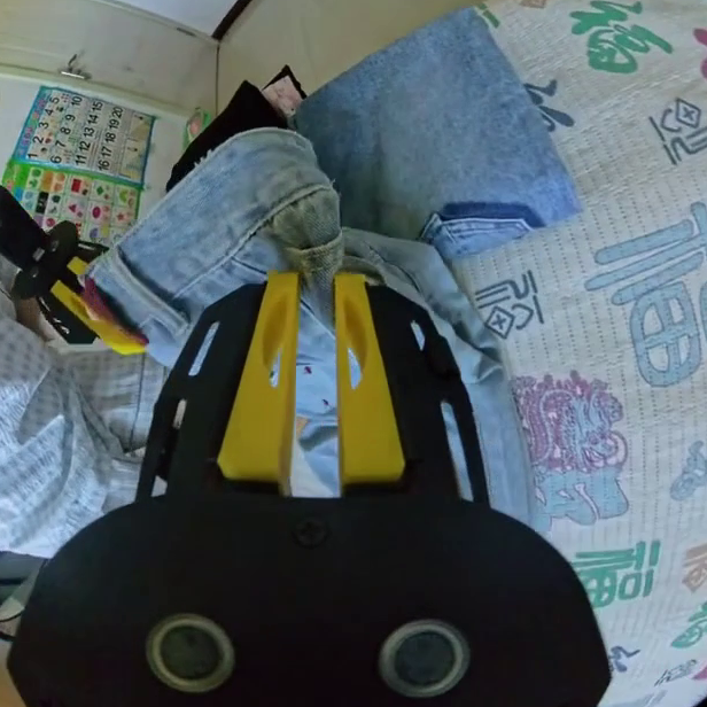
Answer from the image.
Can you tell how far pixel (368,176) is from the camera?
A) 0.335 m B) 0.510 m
A) 0.335 m
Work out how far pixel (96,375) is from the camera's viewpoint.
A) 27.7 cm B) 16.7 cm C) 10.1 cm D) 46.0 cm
D) 46.0 cm
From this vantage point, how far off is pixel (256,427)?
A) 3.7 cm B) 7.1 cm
B) 7.1 cm
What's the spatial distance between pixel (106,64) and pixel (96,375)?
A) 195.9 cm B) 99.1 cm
A) 195.9 cm
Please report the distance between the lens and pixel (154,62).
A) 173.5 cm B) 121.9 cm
B) 121.9 cm
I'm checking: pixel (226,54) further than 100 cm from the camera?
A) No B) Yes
B) Yes
